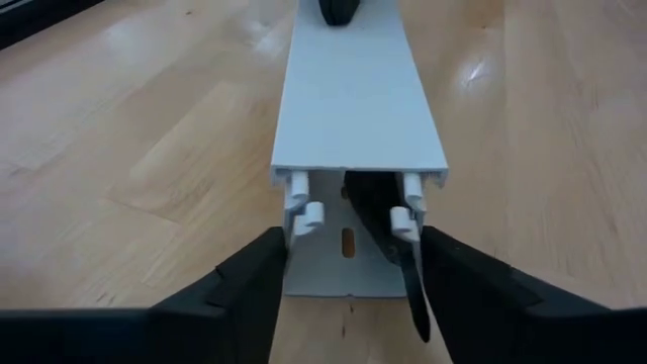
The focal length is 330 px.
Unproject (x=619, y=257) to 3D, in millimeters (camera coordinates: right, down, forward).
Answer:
(115, 28, 126)

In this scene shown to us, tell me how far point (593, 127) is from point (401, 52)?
129 mm

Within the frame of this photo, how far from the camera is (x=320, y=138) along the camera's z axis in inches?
3.81

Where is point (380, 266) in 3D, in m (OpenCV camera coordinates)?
(0.020, 0.030, 0.119)

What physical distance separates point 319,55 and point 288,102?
0.105 feet

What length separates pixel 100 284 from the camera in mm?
119

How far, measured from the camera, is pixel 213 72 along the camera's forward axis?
0.699 ft

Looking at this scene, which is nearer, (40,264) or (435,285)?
(435,285)

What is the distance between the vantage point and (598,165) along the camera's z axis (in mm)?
159

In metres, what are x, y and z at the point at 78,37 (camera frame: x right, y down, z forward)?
(-0.186, -0.110, 0.243)

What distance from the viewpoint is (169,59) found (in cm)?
22.3

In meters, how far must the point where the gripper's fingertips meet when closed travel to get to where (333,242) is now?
0.016

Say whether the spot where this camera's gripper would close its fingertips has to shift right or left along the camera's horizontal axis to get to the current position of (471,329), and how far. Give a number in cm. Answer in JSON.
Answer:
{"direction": "right", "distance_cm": 2.4}

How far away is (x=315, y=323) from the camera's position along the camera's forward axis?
0.112 meters

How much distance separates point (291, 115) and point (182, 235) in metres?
0.071

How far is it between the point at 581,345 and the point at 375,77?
0.096m

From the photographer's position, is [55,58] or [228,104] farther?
[55,58]

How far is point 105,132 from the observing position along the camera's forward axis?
0.570ft

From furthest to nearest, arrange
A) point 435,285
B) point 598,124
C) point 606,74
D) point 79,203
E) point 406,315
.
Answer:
point 606,74
point 598,124
point 79,203
point 406,315
point 435,285

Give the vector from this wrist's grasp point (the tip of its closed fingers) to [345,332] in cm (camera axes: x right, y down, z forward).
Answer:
(-0.4, 3.0, 0.0)

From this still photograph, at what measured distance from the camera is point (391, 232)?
0.310ft

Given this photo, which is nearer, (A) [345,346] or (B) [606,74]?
(A) [345,346]

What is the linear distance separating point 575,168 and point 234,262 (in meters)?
0.167

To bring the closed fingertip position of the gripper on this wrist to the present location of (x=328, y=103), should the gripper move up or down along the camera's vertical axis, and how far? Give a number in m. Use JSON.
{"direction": "up", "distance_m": 0.046}

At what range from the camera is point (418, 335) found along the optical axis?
0.109 meters

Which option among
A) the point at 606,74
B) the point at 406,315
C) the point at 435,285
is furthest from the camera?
the point at 606,74

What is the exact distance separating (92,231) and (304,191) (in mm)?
103
